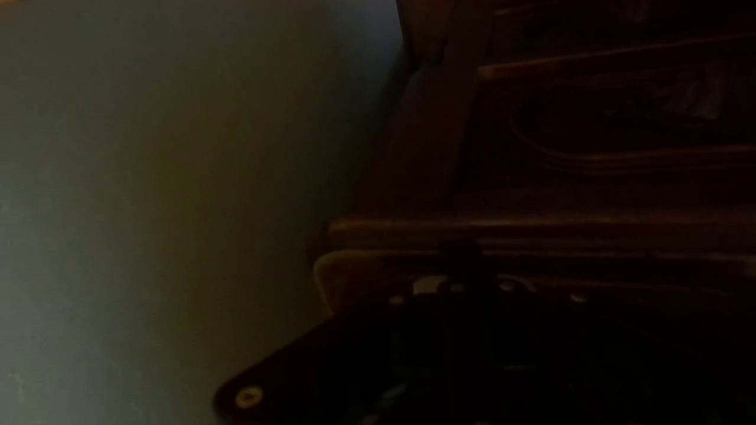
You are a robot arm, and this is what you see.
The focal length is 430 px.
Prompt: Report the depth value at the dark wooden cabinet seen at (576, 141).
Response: 279 mm

